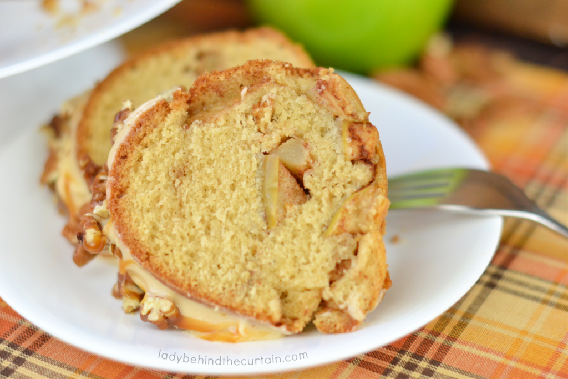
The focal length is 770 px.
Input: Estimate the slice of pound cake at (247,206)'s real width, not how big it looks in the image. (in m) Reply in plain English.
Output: Probably around 0.082 m.
